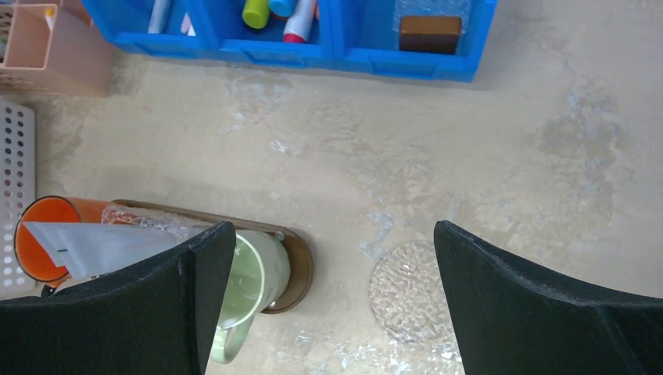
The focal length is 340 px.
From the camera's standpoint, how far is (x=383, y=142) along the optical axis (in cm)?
40.9

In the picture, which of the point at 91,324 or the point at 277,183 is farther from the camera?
the point at 277,183

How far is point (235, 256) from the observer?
1.044 ft

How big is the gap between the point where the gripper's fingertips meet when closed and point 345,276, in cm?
26.5

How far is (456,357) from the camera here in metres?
0.37

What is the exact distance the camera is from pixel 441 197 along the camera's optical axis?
0.39 metres

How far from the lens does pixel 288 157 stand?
429mm

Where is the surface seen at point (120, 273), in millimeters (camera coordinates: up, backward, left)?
(-21, -87, 57)

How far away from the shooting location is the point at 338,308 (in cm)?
39.8

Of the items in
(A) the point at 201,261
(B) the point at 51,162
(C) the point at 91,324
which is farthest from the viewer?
(B) the point at 51,162

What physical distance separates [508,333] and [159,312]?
0.09 metres

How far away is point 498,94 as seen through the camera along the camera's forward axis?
15.35 inches

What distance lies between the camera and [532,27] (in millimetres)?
390

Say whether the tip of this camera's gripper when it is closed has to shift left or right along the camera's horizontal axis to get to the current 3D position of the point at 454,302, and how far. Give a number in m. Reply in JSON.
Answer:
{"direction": "right", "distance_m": 0.045}

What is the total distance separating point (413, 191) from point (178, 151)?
0.32 m

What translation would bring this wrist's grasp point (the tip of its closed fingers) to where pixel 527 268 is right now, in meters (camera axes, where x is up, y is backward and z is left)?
(-0.005, 0.059, -0.053)

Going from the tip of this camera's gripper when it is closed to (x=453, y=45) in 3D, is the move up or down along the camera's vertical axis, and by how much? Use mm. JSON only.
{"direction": "up", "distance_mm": 165}

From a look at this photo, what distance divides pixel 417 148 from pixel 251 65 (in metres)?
0.25

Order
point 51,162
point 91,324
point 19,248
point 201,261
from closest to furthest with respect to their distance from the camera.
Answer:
point 91,324, point 201,261, point 19,248, point 51,162

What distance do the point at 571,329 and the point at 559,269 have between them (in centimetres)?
35.8

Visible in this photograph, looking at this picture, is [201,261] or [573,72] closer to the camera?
[201,261]

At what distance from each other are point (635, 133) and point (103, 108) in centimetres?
67.5

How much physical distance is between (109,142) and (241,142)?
0.671 feet

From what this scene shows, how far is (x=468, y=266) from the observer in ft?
0.36

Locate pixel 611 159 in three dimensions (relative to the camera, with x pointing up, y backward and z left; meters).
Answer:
(0.036, -0.361, -0.295)

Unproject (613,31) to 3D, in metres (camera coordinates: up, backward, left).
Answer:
(0.180, -0.374, -0.307)

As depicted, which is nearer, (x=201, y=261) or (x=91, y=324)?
(x=91, y=324)
